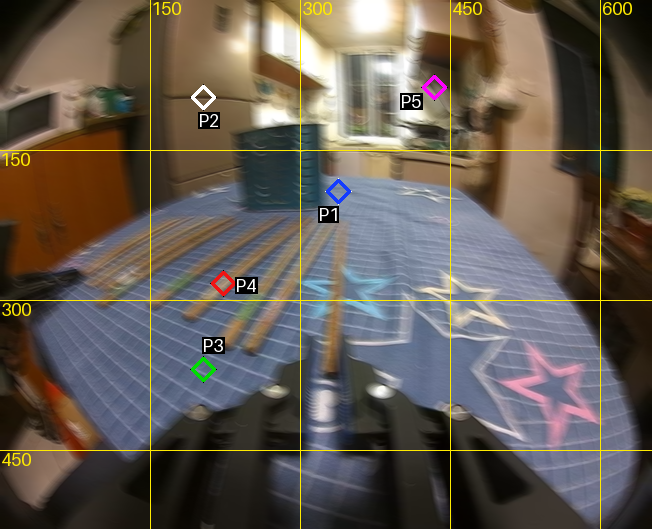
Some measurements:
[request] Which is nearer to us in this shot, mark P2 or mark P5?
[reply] mark P2
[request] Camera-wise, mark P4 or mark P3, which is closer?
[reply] mark P3
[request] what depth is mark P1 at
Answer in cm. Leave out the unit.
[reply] 51.0
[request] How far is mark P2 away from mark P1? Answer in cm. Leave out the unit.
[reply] 81.2
